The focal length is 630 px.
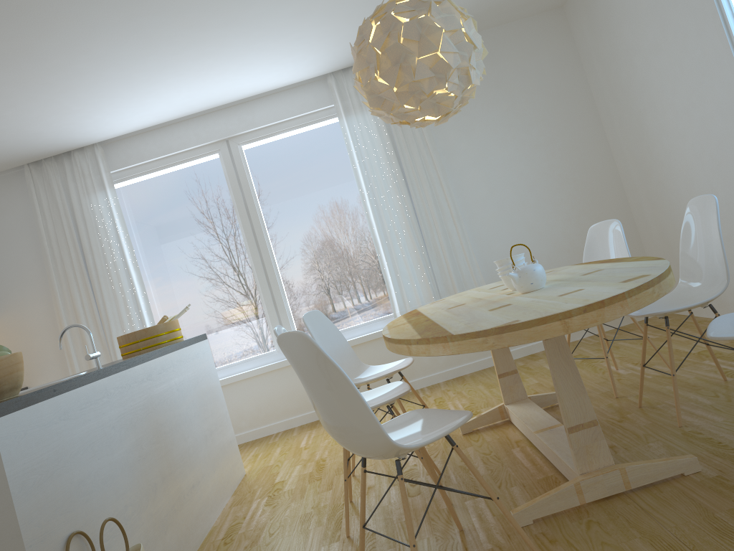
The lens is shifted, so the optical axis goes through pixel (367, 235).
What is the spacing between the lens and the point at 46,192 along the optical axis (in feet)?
17.2

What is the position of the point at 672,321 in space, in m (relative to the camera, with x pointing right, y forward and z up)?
(2.31, 4.79, -0.65)

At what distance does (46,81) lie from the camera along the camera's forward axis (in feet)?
12.7

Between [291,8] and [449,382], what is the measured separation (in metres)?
3.03

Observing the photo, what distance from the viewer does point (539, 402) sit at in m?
3.53

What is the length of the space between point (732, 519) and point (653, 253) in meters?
3.55

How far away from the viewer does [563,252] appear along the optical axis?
17.2ft

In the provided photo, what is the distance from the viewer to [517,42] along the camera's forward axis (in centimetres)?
537

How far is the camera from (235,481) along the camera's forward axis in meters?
3.87

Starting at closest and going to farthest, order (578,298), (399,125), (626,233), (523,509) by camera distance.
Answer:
(578,298), (523,509), (399,125), (626,233)

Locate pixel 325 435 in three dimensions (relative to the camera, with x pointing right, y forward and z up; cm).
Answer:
(-30, 453, -143)

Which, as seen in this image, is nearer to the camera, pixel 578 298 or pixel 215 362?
pixel 578 298

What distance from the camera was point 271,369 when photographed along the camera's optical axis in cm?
515

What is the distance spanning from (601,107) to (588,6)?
82cm

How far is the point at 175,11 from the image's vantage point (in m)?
3.51

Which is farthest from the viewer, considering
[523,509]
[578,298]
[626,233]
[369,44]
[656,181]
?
[626,233]

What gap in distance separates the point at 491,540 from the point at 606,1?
393 centimetres

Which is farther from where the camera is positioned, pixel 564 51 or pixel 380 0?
pixel 564 51

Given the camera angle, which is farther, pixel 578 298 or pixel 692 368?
pixel 692 368

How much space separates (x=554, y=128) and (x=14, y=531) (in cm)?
470

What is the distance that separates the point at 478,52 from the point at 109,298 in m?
3.71

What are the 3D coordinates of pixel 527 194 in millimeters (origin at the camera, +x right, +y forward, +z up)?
(1341, 5287, 338)

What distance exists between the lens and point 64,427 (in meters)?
2.17
